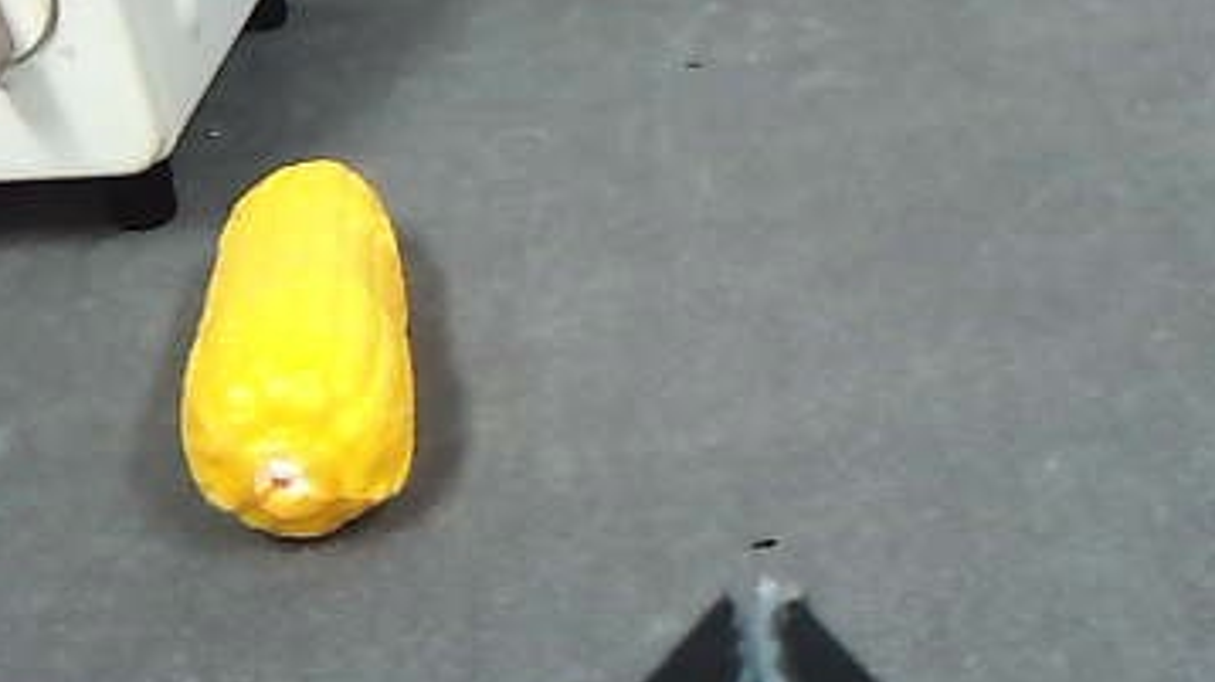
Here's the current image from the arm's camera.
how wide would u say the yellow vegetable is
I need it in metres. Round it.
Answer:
My estimate is 0.04m.
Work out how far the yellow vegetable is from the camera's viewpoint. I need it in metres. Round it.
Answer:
0.30m or so.
